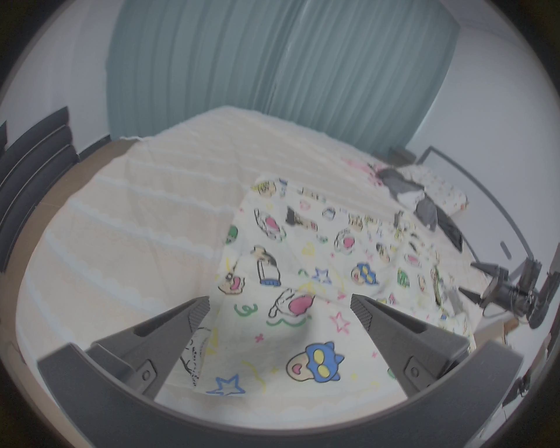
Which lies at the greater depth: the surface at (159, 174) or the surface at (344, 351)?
Looks like the surface at (159, 174).
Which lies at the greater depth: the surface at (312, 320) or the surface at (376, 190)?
Looks like the surface at (376, 190).
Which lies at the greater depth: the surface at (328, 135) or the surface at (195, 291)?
Looks like the surface at (328, 135).
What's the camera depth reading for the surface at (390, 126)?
I'd estimate 126.0 cm.
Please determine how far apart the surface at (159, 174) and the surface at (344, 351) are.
About 38.4 cm, straight-line.
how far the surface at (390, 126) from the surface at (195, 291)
Around 208.0 cm, point to point.
